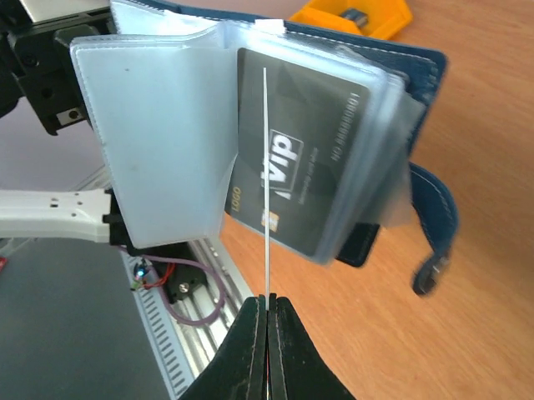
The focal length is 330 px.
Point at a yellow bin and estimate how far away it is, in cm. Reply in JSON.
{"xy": [388, 16], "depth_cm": 65.2}
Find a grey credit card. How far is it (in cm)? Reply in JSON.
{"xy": [315, 107], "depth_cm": 11.9}
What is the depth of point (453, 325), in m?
0.379
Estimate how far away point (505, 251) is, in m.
0.399
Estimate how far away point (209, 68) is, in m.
0.123
